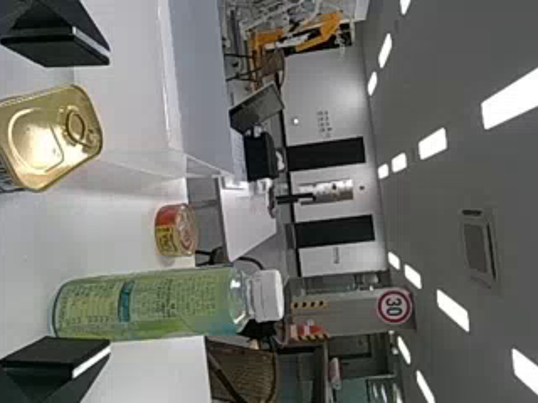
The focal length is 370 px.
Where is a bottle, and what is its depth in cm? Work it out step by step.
Location: (184, 303)
Endpoints: (53, 310), (283, 298)
Span in pixels = √((283 − 53)² + (310 − 298)²) = 230 px
Physical span ≈ 18.2 cm
Depth = focal length × physical span ÷ span in pixels = 370 × 18.2 ÷ 230 = 29.3 cm
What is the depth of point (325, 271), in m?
6.220
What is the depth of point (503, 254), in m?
3.306
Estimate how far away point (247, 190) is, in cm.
159.0
